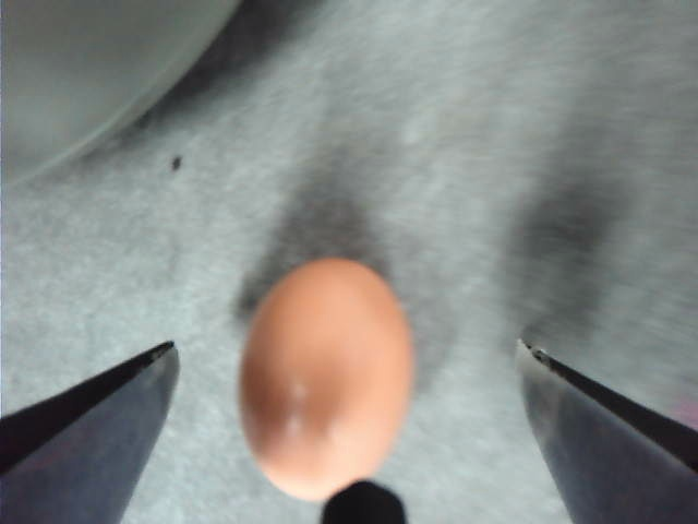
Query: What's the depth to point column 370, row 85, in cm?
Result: 13.9 centimetres
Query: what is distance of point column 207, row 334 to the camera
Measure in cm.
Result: 15.4 centimetres
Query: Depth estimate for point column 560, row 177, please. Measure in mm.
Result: 135 millimetres
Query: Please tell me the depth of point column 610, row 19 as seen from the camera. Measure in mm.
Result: 129 millimetres
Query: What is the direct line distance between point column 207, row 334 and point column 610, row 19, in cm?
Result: 14.4 centimetres
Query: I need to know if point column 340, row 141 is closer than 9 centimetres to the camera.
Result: nope
